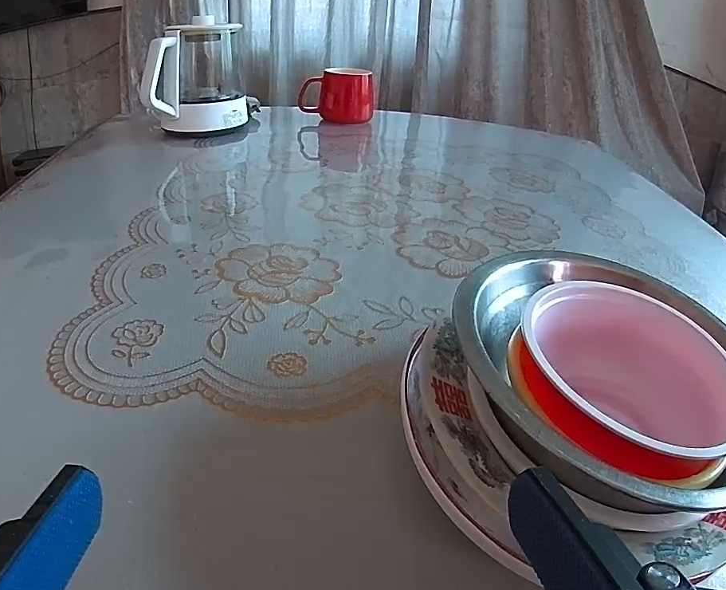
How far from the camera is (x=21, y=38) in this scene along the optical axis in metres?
1.513

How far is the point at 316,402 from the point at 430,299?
0.424 ft

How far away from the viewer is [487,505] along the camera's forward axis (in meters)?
0.155

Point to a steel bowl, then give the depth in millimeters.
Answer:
(500, 310), 228 millimeters

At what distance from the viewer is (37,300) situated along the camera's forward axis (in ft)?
0.950

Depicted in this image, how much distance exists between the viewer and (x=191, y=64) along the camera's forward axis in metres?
0.600

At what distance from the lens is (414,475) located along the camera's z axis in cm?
21.1

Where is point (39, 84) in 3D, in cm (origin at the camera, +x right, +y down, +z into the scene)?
(-136.3, -95.3, 164.3)

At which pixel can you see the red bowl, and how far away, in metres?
[587, 414], 0.148 metres

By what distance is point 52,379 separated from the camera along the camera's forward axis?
0.754ft

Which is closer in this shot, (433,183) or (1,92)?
(433,183)

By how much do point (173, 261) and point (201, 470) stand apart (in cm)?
19.8

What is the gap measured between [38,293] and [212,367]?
0.528ft

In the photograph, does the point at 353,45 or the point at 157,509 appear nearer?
the point at 157,509

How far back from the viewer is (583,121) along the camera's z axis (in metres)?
1.663

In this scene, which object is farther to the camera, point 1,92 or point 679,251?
point 1,92

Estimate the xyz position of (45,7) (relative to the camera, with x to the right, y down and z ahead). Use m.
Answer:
(-1.262, -1.237, 1.456)

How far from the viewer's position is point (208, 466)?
0.659ft

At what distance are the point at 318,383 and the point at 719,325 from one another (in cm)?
22.9
